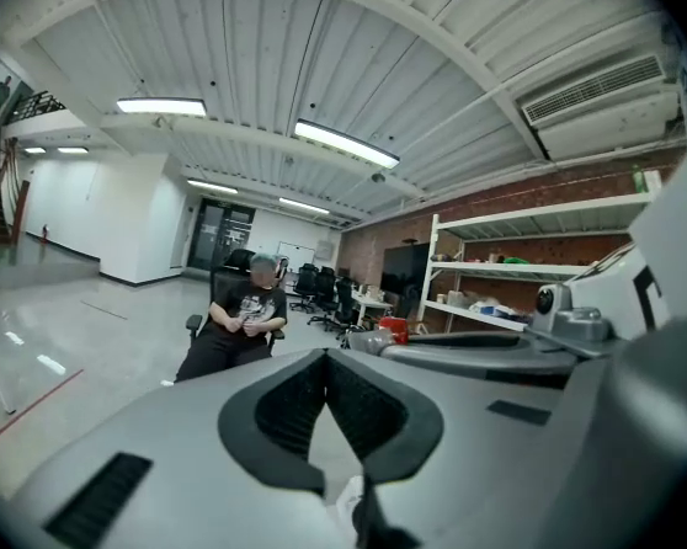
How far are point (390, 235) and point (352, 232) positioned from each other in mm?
1946

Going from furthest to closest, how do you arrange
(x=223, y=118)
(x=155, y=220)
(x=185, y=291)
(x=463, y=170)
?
(x=185, y=291), (x=155, y=220), (x=463, y=170), (x=223, y=118)

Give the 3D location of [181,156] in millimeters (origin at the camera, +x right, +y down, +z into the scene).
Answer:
(-3339, -2416, 2548)

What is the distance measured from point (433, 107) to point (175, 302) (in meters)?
4.622

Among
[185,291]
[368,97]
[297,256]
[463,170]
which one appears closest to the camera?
[368,97]

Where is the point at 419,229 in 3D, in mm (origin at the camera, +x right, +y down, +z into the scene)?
(1316, -758, 3047)

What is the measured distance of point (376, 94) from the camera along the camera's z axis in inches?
51.82

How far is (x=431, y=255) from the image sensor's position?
6.414ft

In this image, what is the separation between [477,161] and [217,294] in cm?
329.0

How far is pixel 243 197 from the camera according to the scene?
14.227 ft

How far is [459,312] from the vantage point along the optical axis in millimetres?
1554

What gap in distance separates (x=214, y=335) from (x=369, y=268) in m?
3.641

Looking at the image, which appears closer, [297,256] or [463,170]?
[463,170]

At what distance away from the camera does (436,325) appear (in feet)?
7.882

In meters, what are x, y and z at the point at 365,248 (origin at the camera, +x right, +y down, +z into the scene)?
(0.555, -0.673, 4.687)

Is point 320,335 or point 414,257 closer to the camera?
point 414,257

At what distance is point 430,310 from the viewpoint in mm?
2537

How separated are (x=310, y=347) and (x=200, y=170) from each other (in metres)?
4.458

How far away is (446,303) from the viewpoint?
1820mm

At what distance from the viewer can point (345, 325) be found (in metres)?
3.518

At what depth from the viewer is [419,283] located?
2.347 meters

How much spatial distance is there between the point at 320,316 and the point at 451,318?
267.0 centimetres

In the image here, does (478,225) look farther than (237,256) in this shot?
Yes
